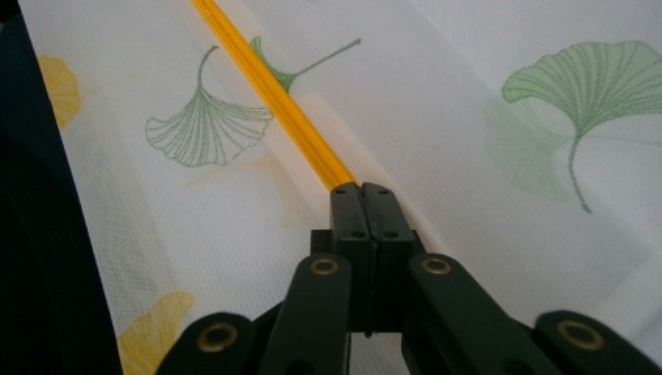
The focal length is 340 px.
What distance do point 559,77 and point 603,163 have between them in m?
0.034

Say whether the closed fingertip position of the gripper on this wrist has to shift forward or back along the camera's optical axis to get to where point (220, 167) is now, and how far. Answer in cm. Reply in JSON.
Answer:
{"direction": "forward", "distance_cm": 2.8}

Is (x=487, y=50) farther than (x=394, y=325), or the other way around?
(x=487, y=50)

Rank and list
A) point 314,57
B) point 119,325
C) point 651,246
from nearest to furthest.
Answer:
point 651,246, point 119,325, point 314,57

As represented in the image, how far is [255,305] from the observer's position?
9.8 centimetres

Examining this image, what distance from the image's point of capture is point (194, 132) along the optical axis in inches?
5.82

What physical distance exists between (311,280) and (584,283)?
3.54 inches

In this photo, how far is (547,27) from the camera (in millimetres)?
127

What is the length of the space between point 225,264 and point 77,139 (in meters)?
0.101

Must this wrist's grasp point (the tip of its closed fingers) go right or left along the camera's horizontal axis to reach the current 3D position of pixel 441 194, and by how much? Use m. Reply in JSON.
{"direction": "right", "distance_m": 0.030}

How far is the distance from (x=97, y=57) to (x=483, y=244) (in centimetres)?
20.2

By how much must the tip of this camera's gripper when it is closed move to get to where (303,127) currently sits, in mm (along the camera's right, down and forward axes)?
(-20, -31, 29)

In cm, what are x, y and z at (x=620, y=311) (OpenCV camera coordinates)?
(7.1, 3.0, 8.2)

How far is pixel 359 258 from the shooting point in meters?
0.076

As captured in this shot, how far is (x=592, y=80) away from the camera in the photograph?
0.117 m

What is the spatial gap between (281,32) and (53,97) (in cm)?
12.0

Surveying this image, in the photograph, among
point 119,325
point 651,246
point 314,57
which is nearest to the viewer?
point 651,246

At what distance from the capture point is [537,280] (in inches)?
3.99

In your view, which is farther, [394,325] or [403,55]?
[403,55]

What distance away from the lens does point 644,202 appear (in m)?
0.106

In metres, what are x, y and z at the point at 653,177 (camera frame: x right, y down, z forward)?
(0.102, -0.003, 0.107)

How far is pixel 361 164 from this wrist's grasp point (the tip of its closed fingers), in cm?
1.7

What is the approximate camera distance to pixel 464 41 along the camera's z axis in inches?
5.40

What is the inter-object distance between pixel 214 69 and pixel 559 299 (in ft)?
0.529

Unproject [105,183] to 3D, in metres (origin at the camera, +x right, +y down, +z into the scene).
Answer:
(-0.098, -0.002, 0.147)

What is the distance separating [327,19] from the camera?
0.155m

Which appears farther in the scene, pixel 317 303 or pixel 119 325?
pixel 119 325
